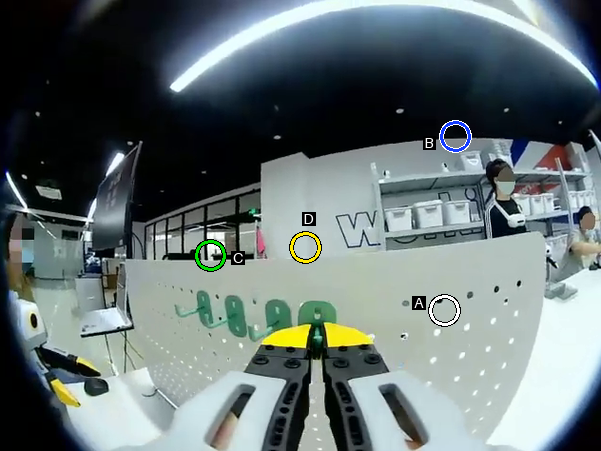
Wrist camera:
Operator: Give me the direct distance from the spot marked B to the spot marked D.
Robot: approximately 2.77 m
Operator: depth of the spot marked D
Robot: approximately 2.63 m
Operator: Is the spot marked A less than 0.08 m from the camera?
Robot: nope
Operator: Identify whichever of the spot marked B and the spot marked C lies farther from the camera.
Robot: the spot marked C
